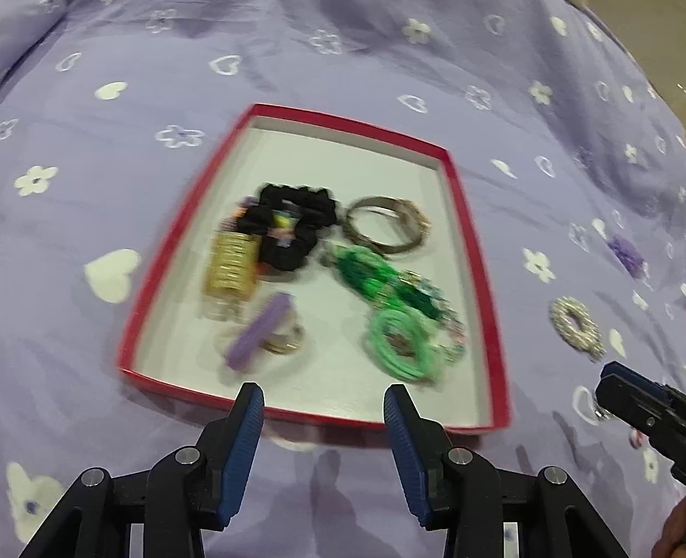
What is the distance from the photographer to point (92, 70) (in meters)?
0.273

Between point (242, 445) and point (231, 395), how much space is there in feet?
0.283

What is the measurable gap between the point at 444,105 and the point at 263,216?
340mm

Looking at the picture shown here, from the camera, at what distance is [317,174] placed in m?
0.288

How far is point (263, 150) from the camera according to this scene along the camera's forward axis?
292 millimetres

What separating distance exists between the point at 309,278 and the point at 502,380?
0.457 feet

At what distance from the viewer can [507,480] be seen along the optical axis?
67mm

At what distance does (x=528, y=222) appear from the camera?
0.338m

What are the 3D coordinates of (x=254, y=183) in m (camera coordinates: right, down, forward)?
(-0.072, -0.079, 0.261)

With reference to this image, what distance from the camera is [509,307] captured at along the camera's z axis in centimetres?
25.3

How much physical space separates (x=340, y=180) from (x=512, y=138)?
0.328 m

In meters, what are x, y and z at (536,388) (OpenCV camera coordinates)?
(0.146, 0.078, 0.210)

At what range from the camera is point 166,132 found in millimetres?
258

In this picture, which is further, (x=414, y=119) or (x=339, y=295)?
(x=414, y=119)

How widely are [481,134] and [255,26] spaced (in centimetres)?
33.5

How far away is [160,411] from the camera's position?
5.62 inches

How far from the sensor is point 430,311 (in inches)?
8.43

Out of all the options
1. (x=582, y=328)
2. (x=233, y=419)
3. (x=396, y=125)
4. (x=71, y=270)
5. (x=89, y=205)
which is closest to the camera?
(x=233, y=419)

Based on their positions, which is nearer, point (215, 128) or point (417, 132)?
point (215, 128)

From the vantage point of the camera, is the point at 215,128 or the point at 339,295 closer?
the point at 339,295

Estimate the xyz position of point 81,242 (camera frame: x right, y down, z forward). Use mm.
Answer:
(-177, -30, 176)

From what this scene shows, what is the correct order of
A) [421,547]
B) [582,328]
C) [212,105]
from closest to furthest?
[421,547] < [582,328] < [212,105]

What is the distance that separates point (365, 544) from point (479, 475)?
10.0 centimetres
